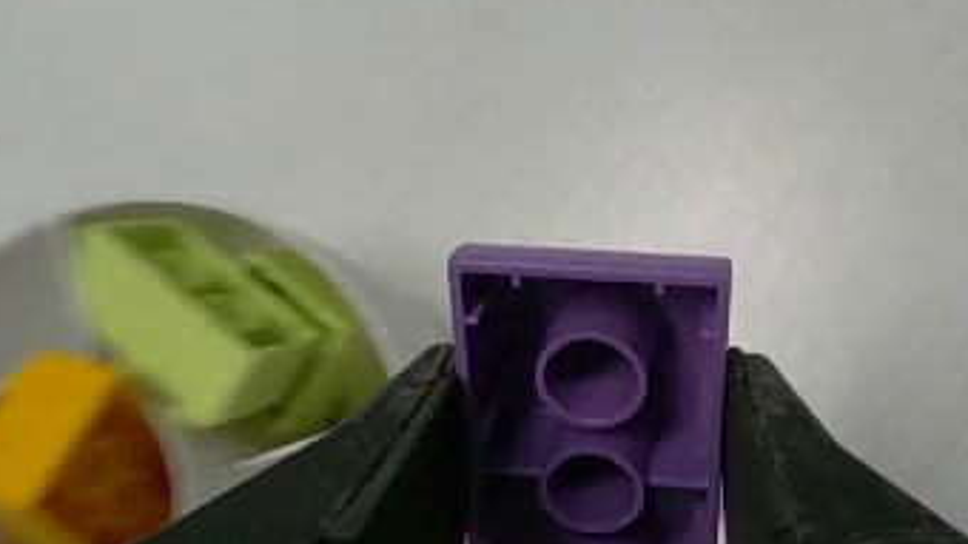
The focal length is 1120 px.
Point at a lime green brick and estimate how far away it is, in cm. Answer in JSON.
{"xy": [177, 306], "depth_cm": 23.5}
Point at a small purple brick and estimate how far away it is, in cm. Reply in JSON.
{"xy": [587, 348], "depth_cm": 13.7}
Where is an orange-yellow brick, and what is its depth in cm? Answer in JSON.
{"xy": [64, 457], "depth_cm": 21.6}
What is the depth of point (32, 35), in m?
0.397
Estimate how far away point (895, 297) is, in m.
0.337
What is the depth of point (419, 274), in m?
0.359
